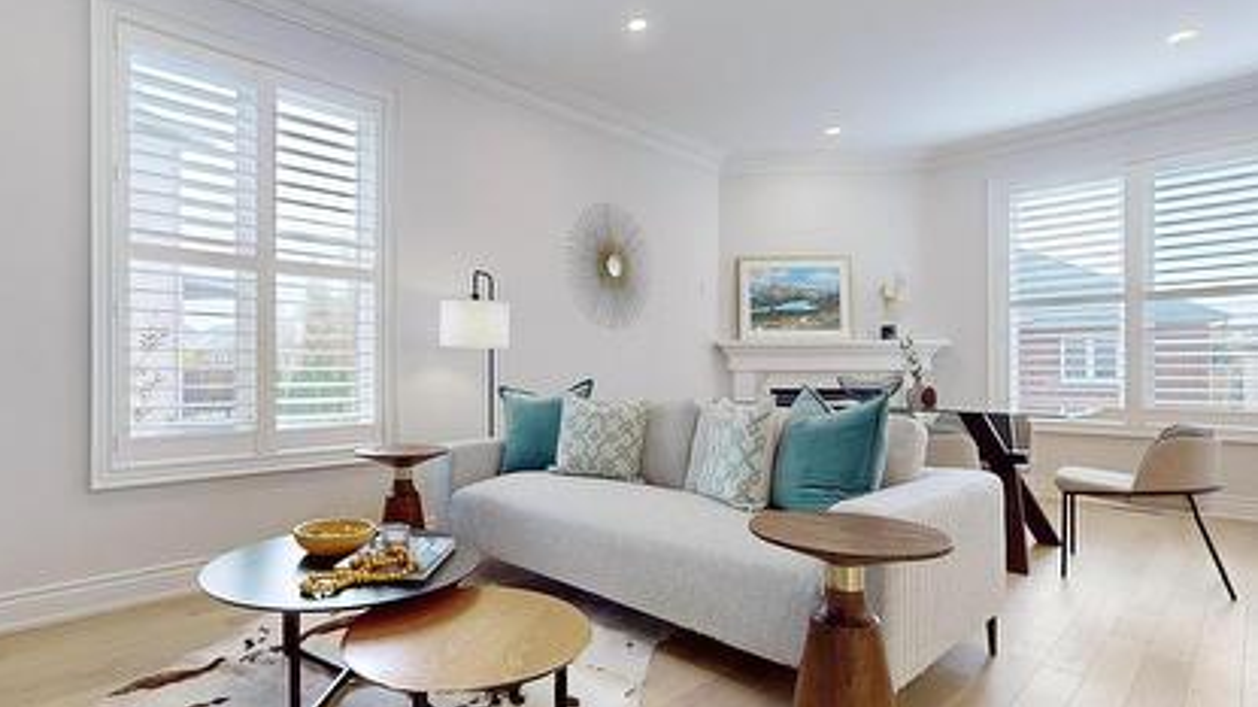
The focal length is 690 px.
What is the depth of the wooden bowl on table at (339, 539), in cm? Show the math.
Opposite edges: (293, 531), (376, 531)
True size ≈ 24.2 cm
Apparent size = 376 − 293 = 83 px
Distance from the camera = focal length × true size / apparent size = 690 × 24.2 / 83 = 201.2 cm
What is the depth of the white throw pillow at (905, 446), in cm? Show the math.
Opposite edges: (905, 414), (898, 484)
True size ≈ 24.5 cm
Apparent size = √((905 − 898)² + (484 − 414)²) = 70 px
Distance from the camera = focal length × true size / apparent size = 690 × 24.5 / 70 = 241.5 cm
